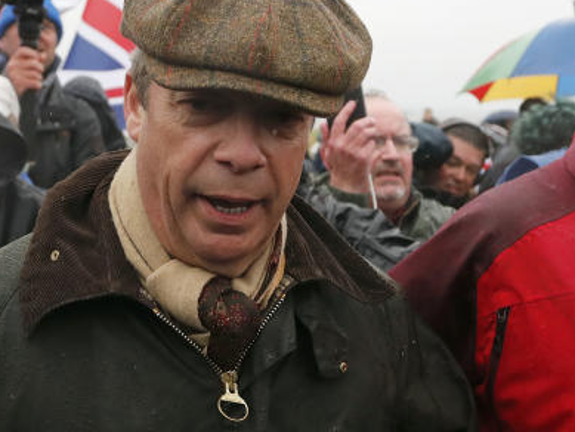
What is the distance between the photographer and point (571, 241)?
235cm

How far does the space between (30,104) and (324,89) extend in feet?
9.88

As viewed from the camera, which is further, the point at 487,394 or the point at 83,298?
the point at 487,394

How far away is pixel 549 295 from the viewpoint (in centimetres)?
230

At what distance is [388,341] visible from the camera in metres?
2.09

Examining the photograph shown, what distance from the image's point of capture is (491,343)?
7.66ft

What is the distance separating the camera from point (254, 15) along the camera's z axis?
184 cm

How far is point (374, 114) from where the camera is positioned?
15.5 ft

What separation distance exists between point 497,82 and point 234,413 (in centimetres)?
851

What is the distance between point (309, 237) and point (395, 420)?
405 mm

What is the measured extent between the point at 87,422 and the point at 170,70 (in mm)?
644

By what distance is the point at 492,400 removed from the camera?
92.2 inches

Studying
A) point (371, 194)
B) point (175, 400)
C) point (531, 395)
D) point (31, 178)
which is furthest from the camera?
point (31, 178)

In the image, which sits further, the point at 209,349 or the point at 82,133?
the point at 82,133

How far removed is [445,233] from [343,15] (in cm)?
71

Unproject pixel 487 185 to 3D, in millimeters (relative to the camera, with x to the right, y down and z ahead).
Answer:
(1256, -193, 6549)

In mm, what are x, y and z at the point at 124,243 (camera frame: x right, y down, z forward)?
(-316, 53, 2006)

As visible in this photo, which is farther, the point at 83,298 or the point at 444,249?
the point at 444,249

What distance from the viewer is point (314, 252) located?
6.94ft

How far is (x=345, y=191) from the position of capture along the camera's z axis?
3.80 metres

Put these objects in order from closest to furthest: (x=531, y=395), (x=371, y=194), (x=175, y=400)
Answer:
(x=175, y=400), (x=531, y=395), (x=371, y=194)

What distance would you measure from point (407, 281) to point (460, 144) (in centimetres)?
436

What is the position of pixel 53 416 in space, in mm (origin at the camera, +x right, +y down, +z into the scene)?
(-413, 353, 1839)
